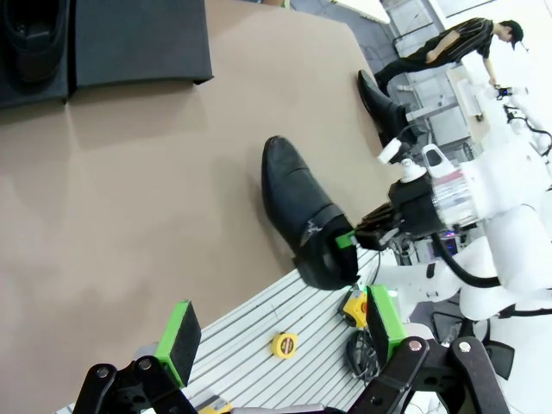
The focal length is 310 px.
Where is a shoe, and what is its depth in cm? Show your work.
Location: (302, 211)
Edge pixels: (266, 142), (345, 286)
Size in pixels = √((345 − 266)² + (286 − 142)²) = 164 px
Actual size ≈ 27.1 cm
Depth = focal length × actual size / size in pixels = 310 × 27.1 / 164 = 51.2 cm
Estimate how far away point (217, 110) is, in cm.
52.4
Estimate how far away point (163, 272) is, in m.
0.415
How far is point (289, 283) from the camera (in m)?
0.739
